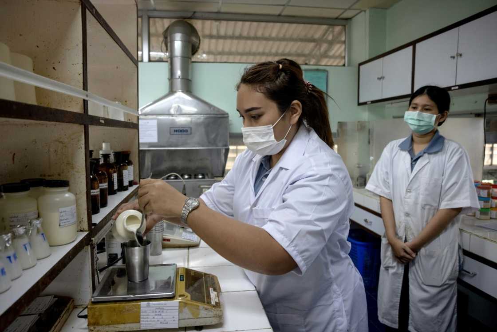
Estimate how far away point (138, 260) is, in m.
1.05
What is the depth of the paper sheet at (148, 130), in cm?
313.5
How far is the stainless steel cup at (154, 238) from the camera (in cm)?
150.3
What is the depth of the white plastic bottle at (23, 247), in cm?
77.0
